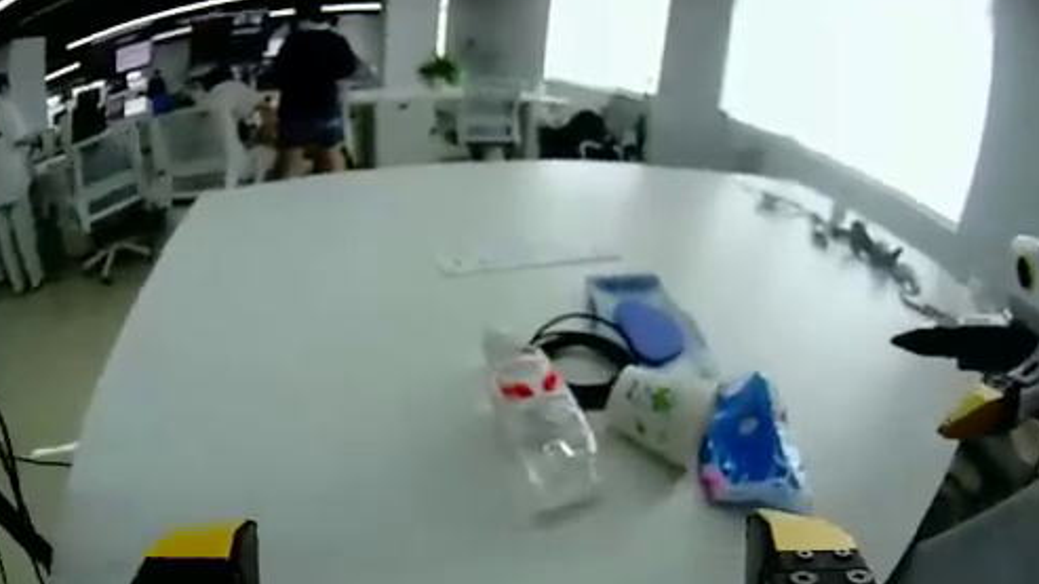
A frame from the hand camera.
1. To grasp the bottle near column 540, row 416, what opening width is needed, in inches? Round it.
A gripper closing on the bottle near column 540, row 416 needs an opening of about 2 in.
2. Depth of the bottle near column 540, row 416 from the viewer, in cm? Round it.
From where the picture was taken, the bottle near column 540, row 416 is about 32 cm away.
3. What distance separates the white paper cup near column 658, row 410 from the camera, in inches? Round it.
The camera sees the white paper cup near column 658, row 410 at a depth of 13 in.
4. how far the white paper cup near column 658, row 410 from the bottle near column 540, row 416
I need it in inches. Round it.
The actual distance between the white paper cup near column 658, row 410 and the bottle near column 540, row 416 is close to 4 in.
